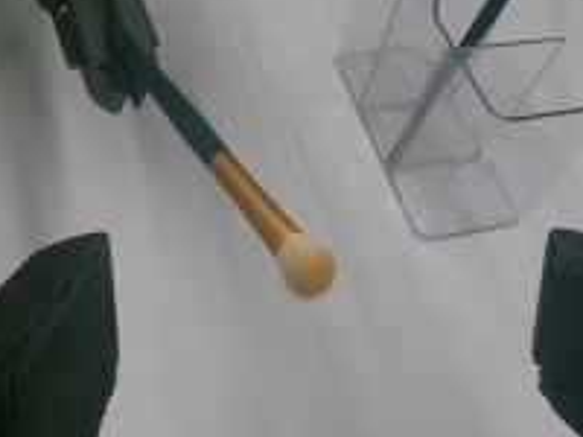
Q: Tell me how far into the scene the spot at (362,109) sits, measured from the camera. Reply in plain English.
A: The depth is 33.7 centimetres.
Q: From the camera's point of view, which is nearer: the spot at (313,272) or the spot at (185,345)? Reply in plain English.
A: The spot at (313,272) is in front.
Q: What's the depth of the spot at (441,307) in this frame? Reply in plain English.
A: Roughly 28.7 centimetres from the viewpoint.
